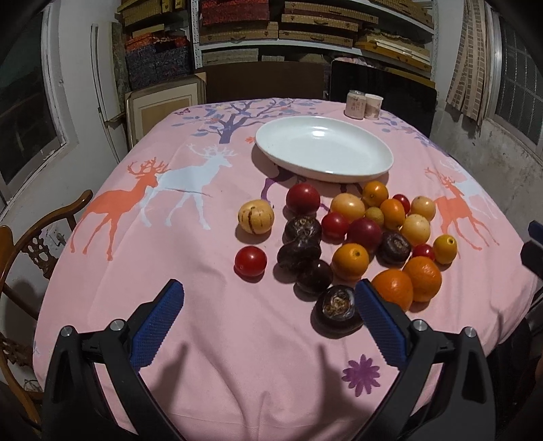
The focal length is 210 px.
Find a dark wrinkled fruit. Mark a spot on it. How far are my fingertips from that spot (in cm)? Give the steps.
Where the fingertips would meet: at (268, 278), depth ≈ 13.1 cm
Dark wrinkled fruit: at (315, 277), depth ≈ 16.8 cm
Forward = object depth - fingertip depth = 16.8 - 13.1 = 3.7 cm
Right of the fingertips ≈ 4.0 cm
Down from the fingertips ≈ 1.1 cm
Total distance = √(forward² + right² + down²) = √(3.7² + 4.0² + 1.1²) = 5.6 cm
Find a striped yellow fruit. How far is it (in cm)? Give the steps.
Pixel: (255, 215)
Edges: (237, 216), (274, 216)
Span in pixels = 274 - 237 = 37 px
True span ≈ 3.8 cm
Distance = focal length × true span / span in pixels = 210 × 3.8 / 37 = 21.6 cm
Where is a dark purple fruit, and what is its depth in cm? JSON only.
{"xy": [394, 250], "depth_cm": 19.4}
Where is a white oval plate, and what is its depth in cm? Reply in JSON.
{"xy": [315, 147], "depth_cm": 37.9}
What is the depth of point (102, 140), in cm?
101.7
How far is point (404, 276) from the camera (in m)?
0.146
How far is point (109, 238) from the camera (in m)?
0.213
